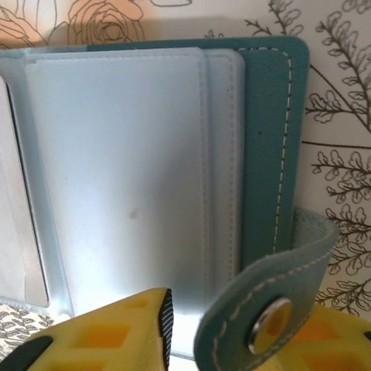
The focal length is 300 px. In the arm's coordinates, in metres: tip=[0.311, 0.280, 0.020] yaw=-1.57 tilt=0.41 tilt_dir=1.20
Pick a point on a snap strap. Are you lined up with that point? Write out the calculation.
Snap strap: at (277, 309)
Spot straight below the gripper: (206, 300)
Error right in the picture ≈ 0.023 m
Error up in the picture ≈ 0.021 m (as if seen from straight overhead; perspective puts the point's pixel below the landing spot)
Picture right, in the arm's axes = (cos(yaw), sin(yaw)) = (cos(-1.57), sin(-1.57)) = (0.001, -1.000)
Picture up, in the arm's axes = (-sin(yaw), cos(yaw)) = (1.000, 0.001)
Move = error right × picture right + error up × picture up = 0.023 × (0.001, -1.000) + 0.021 × (1.000, 0.001) = (0.021, -0.023) m
New position = tip + move = (0.311, 0.280) + (0.021, -0.023) = (0.332, 0.257) m
Distance to move = √(0.021² + (-0.023)²) = 0.031 m
Lined up (within 0.02 m)? 0.031 ≥ 0.02, so no
